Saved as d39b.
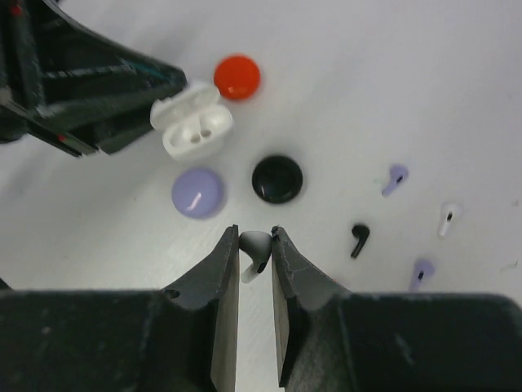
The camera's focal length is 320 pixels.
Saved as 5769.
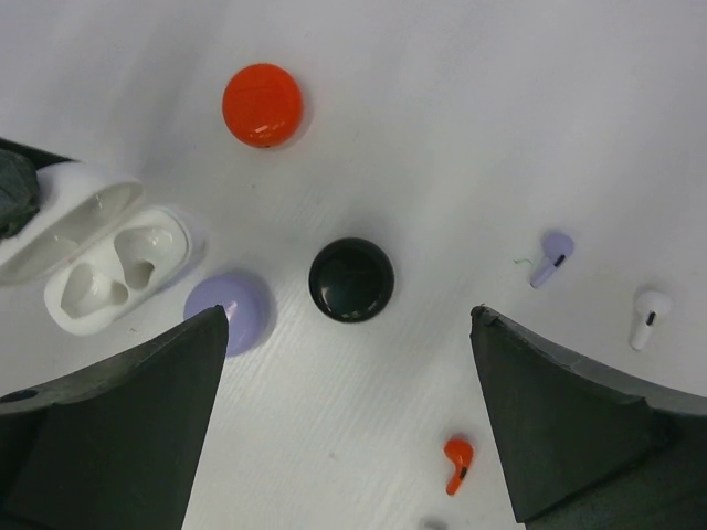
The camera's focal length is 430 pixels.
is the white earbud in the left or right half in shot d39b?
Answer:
Right
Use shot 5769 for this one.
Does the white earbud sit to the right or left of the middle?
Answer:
Right
